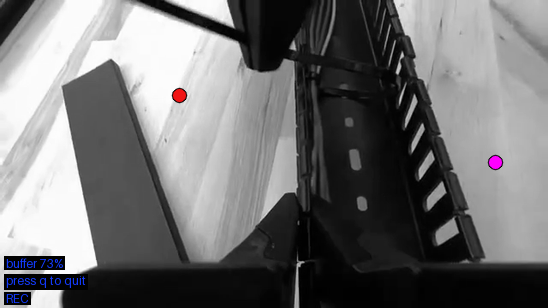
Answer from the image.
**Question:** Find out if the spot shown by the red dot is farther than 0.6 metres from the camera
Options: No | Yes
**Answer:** No

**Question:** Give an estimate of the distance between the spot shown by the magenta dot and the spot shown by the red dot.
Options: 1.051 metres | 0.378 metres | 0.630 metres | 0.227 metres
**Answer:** 0.227 metres

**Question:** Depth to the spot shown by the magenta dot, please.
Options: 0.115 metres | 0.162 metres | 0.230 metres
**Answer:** 0.162 metres

